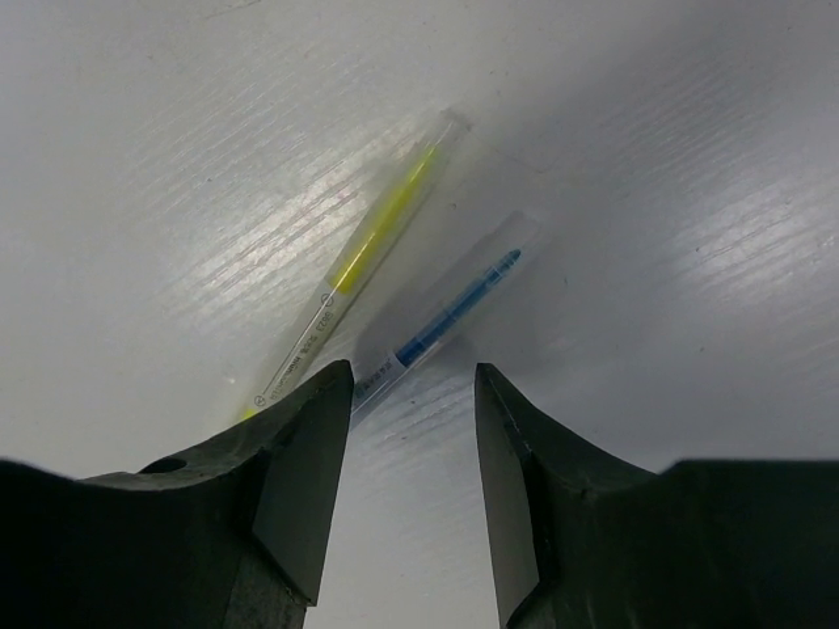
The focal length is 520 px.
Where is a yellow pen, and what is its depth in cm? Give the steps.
Location: (395, 209)
Opposite edges: (337, 258), (368, 280)
Size in the image = √((368 − 337)² + (280 − 258)²) = 38 px
Real size ≈ 1.0 cm
Distance from the camera = focal length × real size ÷ size in the image = 520 × 1.0 ÷ 38 = 13.7 cm
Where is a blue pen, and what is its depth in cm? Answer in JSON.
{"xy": [403, 359], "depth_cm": 15.2}
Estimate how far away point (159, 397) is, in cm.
16.6
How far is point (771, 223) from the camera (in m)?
0.13
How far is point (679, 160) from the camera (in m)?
0.13
